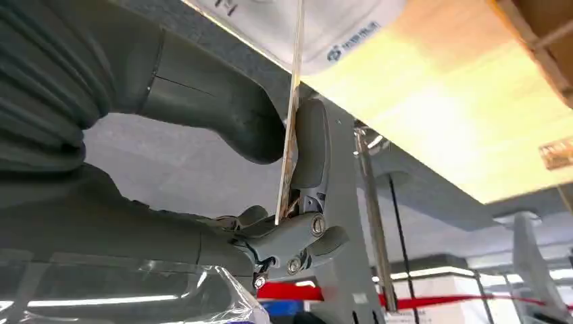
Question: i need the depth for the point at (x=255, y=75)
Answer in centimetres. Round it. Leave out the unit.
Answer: 130

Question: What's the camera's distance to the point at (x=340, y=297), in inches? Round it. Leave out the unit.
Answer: 37

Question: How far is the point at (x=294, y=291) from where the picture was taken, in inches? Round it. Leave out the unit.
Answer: 37

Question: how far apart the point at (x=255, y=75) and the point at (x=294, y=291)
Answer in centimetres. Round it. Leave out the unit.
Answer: 90

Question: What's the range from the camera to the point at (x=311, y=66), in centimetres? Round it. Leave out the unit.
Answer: 19

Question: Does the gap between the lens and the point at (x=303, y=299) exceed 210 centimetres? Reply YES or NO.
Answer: NO

